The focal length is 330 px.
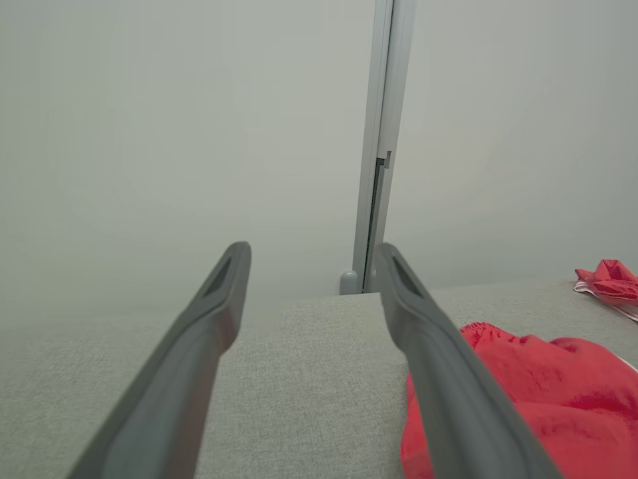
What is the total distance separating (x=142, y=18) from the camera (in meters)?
0.475

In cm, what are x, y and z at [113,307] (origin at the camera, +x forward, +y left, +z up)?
(65.6, 41.7, -13.8)

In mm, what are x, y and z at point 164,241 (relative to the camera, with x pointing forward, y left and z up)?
(622, 297, -4)

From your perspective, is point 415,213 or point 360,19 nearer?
point 360,19

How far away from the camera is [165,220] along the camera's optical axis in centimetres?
60.6

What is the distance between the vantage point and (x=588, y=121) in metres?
0.660

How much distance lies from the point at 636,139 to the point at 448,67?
50.7cm

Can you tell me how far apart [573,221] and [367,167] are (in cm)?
54.6

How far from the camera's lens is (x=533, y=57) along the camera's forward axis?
1.932 feet

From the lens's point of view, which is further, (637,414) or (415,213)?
(415,213)

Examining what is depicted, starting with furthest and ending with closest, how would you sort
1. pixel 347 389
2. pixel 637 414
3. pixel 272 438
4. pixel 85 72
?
pixel 85 72 > pixel 347 389 > pixel 272 438 > pixel 637 414

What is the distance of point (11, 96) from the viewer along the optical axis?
0.484 m

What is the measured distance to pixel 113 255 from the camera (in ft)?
2.024

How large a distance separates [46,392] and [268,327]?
20.0 centimetres

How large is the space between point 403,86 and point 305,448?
57.3 centimetres

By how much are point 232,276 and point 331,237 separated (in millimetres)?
593

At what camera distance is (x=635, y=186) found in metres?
0.747

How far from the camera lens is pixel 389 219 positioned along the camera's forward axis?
686mm

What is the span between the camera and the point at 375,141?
0.614m

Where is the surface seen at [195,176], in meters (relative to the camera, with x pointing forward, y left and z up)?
(0.583, 0.223, 0.113)

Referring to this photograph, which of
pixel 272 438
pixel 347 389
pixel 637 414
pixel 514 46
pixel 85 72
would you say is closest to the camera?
pixel 637 414

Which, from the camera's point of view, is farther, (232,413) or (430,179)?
(430,179)

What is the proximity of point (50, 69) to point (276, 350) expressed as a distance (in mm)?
553
